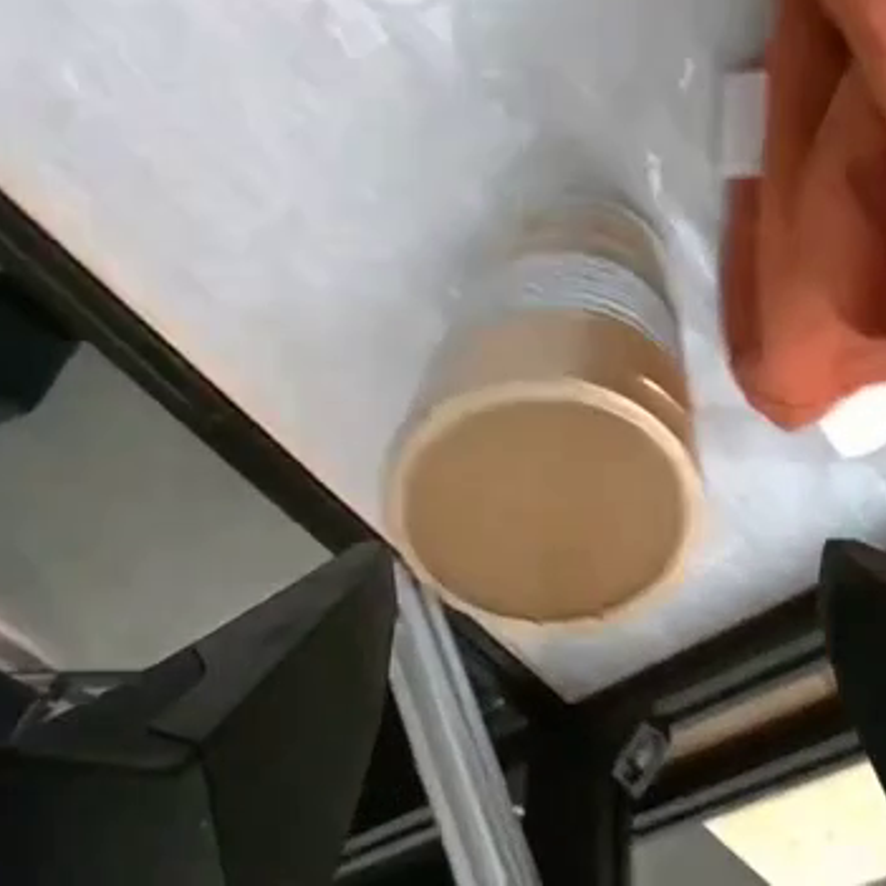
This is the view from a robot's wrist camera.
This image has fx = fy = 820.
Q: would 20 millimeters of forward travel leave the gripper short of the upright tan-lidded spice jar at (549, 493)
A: yes
